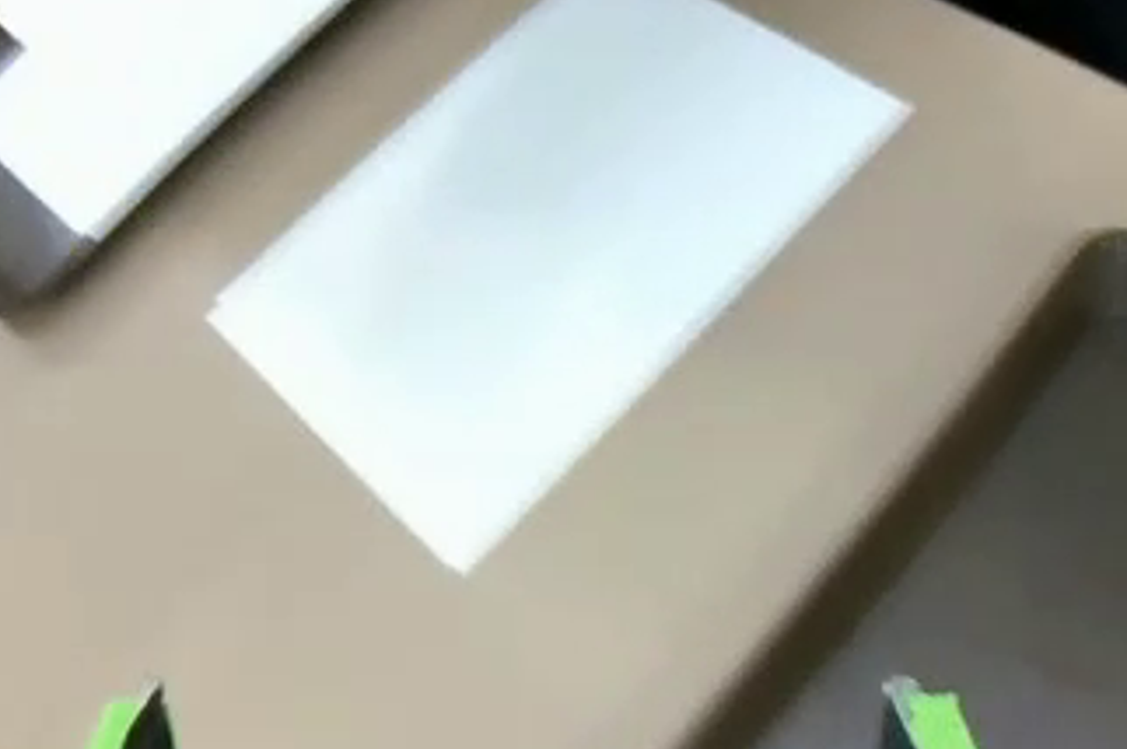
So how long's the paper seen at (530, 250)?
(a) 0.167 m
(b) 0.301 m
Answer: b
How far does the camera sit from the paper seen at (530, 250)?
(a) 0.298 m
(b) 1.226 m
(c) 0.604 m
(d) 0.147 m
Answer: c
